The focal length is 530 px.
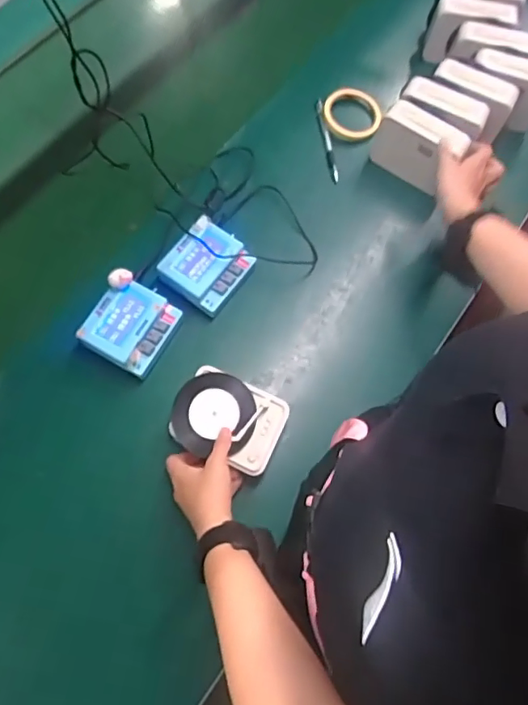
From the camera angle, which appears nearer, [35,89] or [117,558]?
[35,89]

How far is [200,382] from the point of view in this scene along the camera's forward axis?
659mm

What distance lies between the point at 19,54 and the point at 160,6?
533mm

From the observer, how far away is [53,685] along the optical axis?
2.617 feet

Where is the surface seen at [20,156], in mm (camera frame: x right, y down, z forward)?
(-397, -320, 835)

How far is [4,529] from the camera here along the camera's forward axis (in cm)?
85.0

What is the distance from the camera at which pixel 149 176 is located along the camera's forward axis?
73.6cm

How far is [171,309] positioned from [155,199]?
0.175m

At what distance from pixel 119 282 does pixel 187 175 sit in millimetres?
228

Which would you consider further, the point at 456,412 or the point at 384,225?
the point at 384,225

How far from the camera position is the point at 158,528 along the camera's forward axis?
916mm

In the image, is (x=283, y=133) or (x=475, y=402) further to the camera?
(x=283, y=133)

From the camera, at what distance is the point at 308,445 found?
2.279 ft

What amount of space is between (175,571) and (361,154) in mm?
737

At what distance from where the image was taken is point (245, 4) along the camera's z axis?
3.551ft

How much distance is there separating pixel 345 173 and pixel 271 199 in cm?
13.2

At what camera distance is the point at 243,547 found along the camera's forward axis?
523mm

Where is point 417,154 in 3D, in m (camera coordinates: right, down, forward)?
(0.223, -0.289, 0.758)

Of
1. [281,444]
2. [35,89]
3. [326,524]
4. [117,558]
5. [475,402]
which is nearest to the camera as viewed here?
[475,402]

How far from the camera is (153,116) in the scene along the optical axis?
0.909 metres

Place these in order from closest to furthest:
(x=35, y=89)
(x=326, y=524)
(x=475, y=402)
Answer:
(x=475, y=402), (x=326, y=524), (x=35, y=89)

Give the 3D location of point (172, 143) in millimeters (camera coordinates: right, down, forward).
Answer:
(-172, -392, 967)

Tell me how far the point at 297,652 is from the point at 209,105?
33.13 inches
